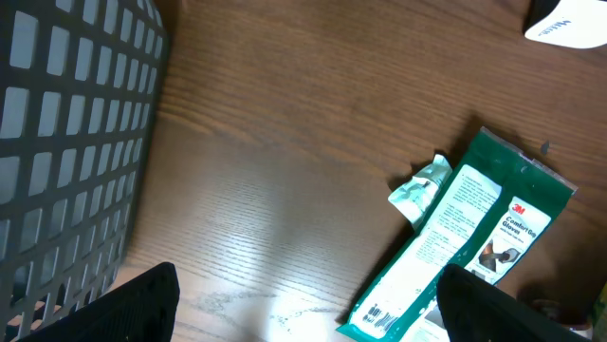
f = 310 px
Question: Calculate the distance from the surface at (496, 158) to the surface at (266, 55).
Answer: 28.3 centimetres

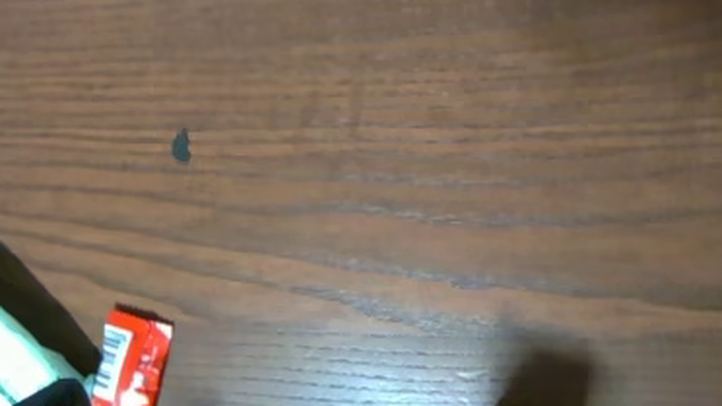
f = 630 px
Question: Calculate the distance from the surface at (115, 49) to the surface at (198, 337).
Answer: 14.4 centimetres

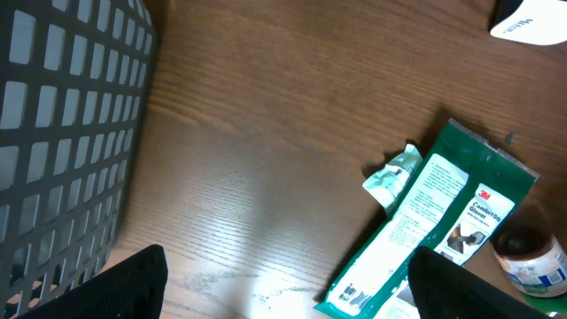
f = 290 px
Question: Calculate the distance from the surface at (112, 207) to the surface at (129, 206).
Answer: 5.5 centimetres

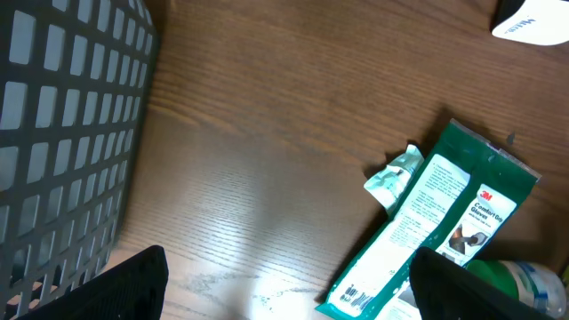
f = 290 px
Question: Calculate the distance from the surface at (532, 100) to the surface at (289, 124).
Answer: 31.5 centimetres

